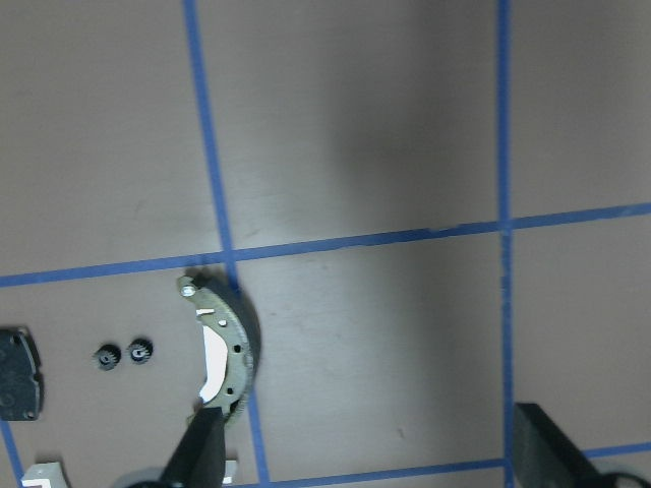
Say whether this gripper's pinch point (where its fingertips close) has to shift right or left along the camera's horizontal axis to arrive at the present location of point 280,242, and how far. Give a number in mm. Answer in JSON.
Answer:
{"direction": "left", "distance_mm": 54}

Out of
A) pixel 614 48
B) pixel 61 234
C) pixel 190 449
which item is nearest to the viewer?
pixel 190 449

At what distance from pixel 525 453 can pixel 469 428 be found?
0.35 m

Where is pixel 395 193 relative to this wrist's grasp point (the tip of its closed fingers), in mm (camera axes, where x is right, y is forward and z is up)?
(44, 240, 102)

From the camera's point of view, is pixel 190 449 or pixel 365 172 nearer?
pixel 190 449

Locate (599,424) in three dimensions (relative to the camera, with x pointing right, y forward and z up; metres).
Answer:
(0.262, 0.454, -0.173)

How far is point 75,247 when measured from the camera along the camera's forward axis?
0.41 meters

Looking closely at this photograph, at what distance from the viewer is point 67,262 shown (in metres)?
0.42

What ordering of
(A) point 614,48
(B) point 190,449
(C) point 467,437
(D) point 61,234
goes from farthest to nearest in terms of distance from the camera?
(C) point 467,437 > (D) point 61,234 > (A) point 614,48 > (B) point 190,449

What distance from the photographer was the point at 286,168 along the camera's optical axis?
1.298ft

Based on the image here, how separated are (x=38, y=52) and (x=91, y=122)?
0.07 m

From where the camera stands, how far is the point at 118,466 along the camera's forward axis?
18.33 inches

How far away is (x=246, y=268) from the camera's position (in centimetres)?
41.7

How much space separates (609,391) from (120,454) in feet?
1.56

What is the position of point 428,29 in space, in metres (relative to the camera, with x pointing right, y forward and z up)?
(0.079, 0.369, 0.169)

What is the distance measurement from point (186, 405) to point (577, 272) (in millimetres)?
379

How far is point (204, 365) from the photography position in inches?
17.28

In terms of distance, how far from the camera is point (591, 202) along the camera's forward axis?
0.40m

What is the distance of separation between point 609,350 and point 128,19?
50.3cm

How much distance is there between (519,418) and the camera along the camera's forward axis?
0.459ft

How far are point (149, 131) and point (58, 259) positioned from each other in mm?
142

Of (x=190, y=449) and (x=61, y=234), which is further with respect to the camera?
(x=61, y=234)

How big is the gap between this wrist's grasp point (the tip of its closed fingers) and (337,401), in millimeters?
302

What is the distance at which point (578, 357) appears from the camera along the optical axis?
0.44 m

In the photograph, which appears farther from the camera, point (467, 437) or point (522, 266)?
point (467, 437)

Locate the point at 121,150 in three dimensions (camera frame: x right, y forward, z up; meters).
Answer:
(-0.172, 0.393, 0.079)

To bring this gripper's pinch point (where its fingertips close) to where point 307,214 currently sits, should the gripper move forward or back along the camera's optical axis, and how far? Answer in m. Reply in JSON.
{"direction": "forward", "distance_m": 0.245}
